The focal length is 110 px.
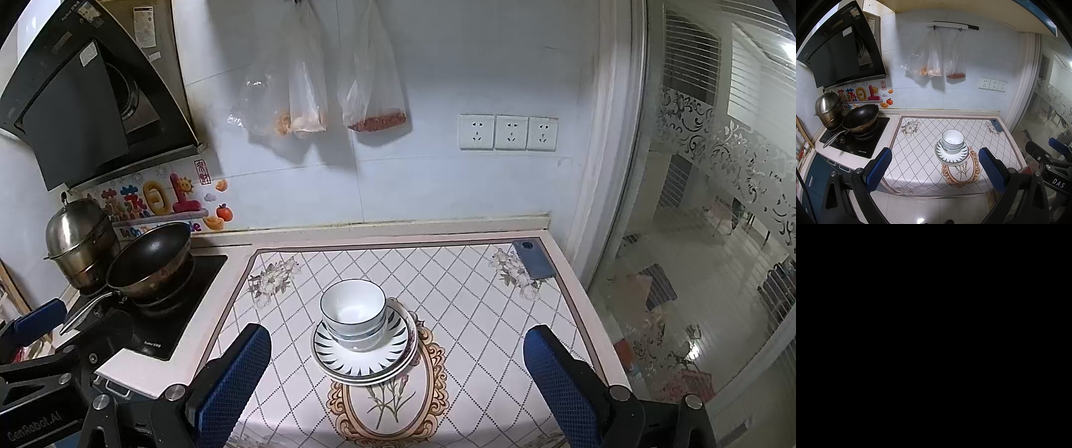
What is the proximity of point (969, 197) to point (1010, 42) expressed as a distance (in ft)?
5.224

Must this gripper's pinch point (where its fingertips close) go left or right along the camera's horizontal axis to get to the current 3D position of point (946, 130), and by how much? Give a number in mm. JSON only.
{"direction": "right", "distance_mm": 70}

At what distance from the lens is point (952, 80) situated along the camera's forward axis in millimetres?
736

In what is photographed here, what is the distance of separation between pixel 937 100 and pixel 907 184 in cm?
64.5

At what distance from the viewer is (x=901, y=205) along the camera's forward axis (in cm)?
84.3

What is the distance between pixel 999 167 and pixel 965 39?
0.743 metres

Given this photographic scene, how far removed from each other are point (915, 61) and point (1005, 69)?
68.7cm

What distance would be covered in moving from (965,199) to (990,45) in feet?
4.995

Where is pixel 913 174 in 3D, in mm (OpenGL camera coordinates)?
(-110, -298, -480)

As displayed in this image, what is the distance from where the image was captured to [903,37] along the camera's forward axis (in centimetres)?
53.5

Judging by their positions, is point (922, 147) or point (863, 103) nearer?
point (922, 147)

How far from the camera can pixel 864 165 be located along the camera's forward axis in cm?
48.1

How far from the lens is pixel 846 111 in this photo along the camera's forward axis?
87.8cm

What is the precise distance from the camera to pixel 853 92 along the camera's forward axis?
2.531 ft

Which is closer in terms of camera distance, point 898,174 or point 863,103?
point 898,174

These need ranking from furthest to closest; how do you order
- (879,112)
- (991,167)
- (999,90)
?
(879,112), (999,90), (991,167)

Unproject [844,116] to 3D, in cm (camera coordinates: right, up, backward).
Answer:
(-83.8, 0.9, -71.9)

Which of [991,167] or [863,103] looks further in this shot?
[863,103]

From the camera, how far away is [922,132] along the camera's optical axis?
0.732m

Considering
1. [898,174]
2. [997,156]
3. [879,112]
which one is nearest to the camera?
[898,174]

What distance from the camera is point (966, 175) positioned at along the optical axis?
0.476m

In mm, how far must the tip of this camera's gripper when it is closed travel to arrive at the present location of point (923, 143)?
542

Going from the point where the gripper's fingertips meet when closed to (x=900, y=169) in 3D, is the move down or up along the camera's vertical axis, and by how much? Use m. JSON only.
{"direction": "down", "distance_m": 0.246}

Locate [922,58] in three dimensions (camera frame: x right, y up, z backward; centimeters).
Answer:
(-7.1, 35.7, -57.0)

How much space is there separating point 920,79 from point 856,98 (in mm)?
662

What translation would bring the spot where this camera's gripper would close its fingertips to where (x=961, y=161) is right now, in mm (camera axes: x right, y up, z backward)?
(143, -197, -377)

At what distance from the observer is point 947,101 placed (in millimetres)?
849
